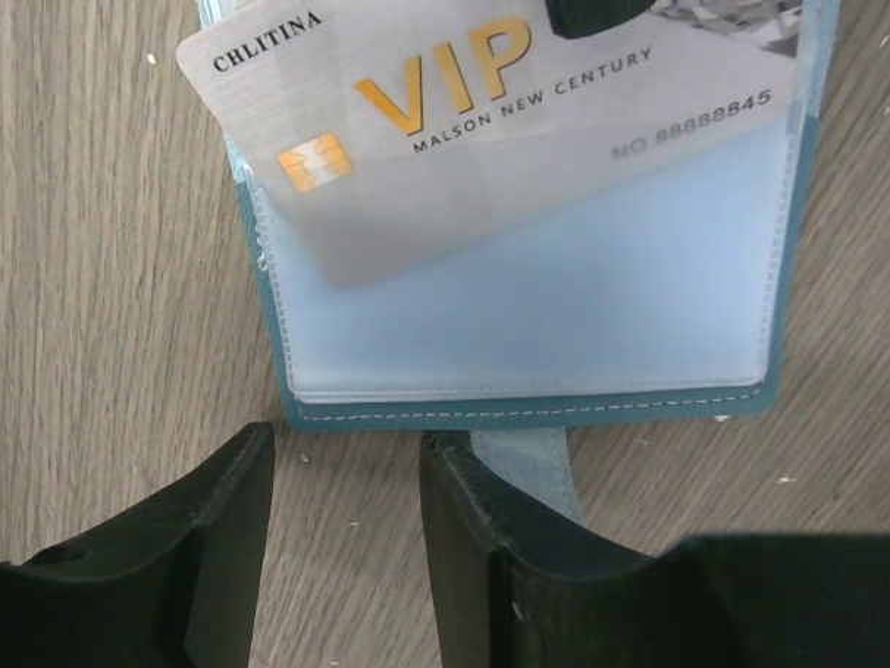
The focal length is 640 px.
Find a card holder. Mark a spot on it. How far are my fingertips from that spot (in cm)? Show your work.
Where the fingertips would meet: at (342, 437), depth ≈ 14.9 cm
Card holder: at (598, 319), depth ≈ 12.2 cm
Ahead = object depth - fingertip depth = 12.2 - 14.9 = -2.7 cm
Right of the fingertips ≈ 5.0 cm
Down from the fingertips ≈ -2.6 cm
Total distance = √(ahead² + right² + down²) = √((-2.7)² + 5.0² + (-2.6)²) = 6.2 cm
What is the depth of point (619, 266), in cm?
11.7
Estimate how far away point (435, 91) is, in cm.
10.3
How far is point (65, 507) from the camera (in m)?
0.174
